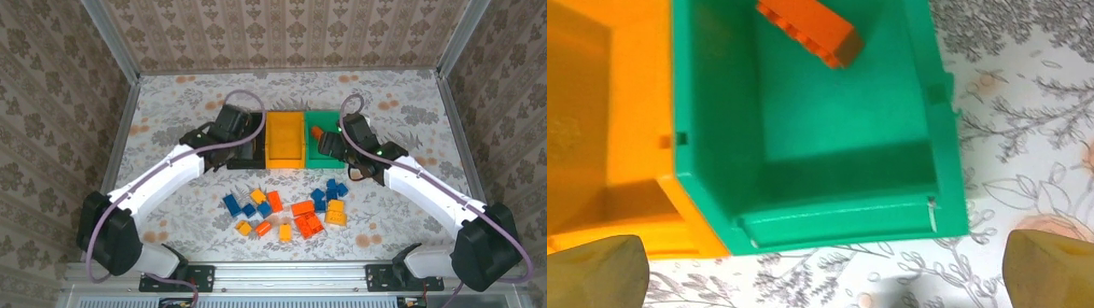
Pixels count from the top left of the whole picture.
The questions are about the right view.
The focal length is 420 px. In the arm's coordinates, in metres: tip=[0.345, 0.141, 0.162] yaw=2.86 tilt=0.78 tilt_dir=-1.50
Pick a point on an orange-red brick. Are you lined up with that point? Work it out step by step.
Orange-red brick: at (806, 20)
Going straight down, the gripper lands at: (901, 230)
Gap right in the picture ~ -0.043 m
Gap up in the picture ~ 0.109 m
Picture right, in the arm's axes = (cos(yaw), sin(yaw)) = (cos(2.86), sin(2.86)) = (-0.961, 0.278)
Picture up, in the arm's axes = (-sin(yaw), cos(yaw)) = (-0.278, -0.961)
Move = gap right * picture right + gap up * picture up = -0.043 * (-0.961, 0.278) + 0.109 * (-0.278, -0.961) = (0.011, -0.117) m
New position = tip + move = (0.345, 0.141) + (0.011, -0.117) = (0.356, 0.024) m
Length of the move = sqrt(0.011**2 + (-0.117)**2) = 0.118 m
Lined up (within 0.02 m)? 0.118 >= 0.02, so no
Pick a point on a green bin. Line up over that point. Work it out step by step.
Green bin: at (829, 157)
Going straight down, the gripper lands at: (901, 230)
Gap right in the picture ~ -0.044 m
Gap up in the picture ~ 0.039 m
Picture right, in the arm's axes = (cos(yaw), sin(yaw)) = (cos(2.86), sin(2.86)) = (-0.961, 0.278)
Picture up, in the arm's axes = (-sin(yaw), cos(yaw)) = (-0.278, -0.961)
Move = gap right * picture right + gap up * picture up = -0.044 * (-0.961, 0.278) + 0.039 * (-0.278, -0.961) = (0.031, -0.050) m
New position = tip + move = (0.345, 0.141) + (0.031, -0.050) = (0.376, 0.091) m
Length of the move = sqrt(0.031**2 + (-0.050)**2) = 0.059 m
Already lined up (within 0.02 m)? 0.059 >= 0.02, so no
